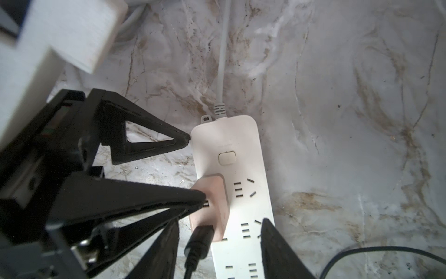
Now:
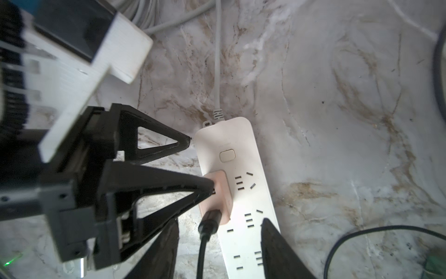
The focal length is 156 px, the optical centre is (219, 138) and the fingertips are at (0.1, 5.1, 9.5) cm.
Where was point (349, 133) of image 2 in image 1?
[363, 143]
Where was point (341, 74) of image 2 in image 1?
[363, 75]
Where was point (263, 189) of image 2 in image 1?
[264, 199]
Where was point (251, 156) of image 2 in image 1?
[253, 161]
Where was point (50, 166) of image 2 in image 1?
out of view
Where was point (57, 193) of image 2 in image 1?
out of view
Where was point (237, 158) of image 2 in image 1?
[238, 162]
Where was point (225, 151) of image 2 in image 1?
[225, 152]
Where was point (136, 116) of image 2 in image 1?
[121, 109]
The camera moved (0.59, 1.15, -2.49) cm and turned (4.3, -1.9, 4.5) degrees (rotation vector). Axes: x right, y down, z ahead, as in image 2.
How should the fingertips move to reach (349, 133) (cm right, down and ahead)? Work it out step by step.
In image 1: (363, 143)
Lens distortion: small
Without the rotation = (363, 143) rotated by (-4.3, 1.9, -4.5) degrees = (374, 143)
Parallax in x = 374 - 349 = 25 px
Pixels from centre = 374 - 219 = 155 px
Depth = (focal length * move right - pixels from centre * move ahead) / parallax = (156 * 0.59 - 155 * (-2.49)) / 25 = (92.04 - (-385.95)) / 25 = 477.99 / 25 = 19.1 cm
Right of the camera = (x - centre x) * depth / focal length = (349 - 219) * 19.1 / 156 = 15.9 cm
Down from the camera = (y - centre y) * depth / focal length = (133 - 138) * 19.1 / 156 = -0.6 cm
Offset = (right, down, depth) - fingertips = (15.9, -0.6, 19.1) - (0.1, 5.1, 9.5) = (15.8, -5.7, 9.6) cm
Between the fingers? no
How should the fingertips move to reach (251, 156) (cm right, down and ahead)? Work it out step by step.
In image 1: (253, 161)
Lens distortion: small
Without the rotation = (253, 161) rotated by (-4.3, 1.9, -4.5) degrees = (261, 170)
Parallax in y = 170 - 156 = 14 px
Pixels from centre = 170 - 138 = 32 px
Depth = (focal length * move down - pixels from centre * move ahead) / parallax = (156 * 1.15 - 32 * (-2.49)) / 14 = (179.4 - (-79.68)) / 14 = 259.08 / 14 = 18.5 cm
Right of the camera: about 3.7 cm
Down from the camera: about 2.0 cm
Offset = (right, down, depth) - fingertips = (3.7, 2.0, 18.5) - (0.1, 5.1, 9.5) = (3.6, -3.1, 9.0) cm
Between the fingers? no
